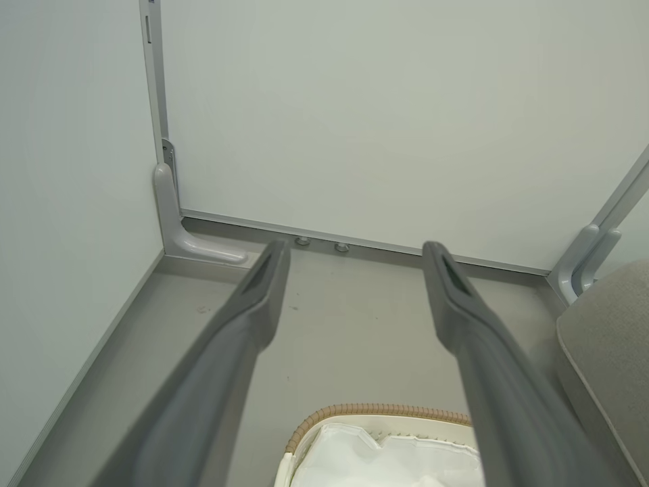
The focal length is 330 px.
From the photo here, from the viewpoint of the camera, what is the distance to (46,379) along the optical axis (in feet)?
1.244

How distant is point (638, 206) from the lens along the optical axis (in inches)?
26.97

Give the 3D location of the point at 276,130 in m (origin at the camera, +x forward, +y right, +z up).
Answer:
(0.622, -0.089, 0.215)

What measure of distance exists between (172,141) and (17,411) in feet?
1.568

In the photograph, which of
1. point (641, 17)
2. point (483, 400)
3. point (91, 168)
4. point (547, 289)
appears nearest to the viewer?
point (483, 400)

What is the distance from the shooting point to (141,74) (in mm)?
443

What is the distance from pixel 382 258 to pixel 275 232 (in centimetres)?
28.5

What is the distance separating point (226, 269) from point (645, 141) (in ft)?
3.007

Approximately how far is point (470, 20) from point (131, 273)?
0.675 m

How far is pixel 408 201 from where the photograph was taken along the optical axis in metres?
0.706

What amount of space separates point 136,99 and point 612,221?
3.227 feet

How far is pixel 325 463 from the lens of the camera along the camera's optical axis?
1.301 feet

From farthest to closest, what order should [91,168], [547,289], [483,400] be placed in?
[547,289] > [91,168] > [483,400]

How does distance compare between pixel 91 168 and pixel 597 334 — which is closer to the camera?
pixel 91 168

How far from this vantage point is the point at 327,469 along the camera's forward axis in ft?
1.309

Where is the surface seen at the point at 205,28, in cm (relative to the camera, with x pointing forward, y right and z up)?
(52.0, -19.0, 34.7)

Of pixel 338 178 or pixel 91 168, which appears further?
pixel 338 178

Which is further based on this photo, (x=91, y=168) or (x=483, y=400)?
(x=91, y=168)

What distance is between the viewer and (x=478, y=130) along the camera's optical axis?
0.602 meters

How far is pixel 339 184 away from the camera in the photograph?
68.8cm

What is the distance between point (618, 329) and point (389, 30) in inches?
23.58

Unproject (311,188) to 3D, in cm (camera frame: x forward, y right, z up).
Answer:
(69.5, -2.4, 11.8)

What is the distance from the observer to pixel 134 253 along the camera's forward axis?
0.527 metres
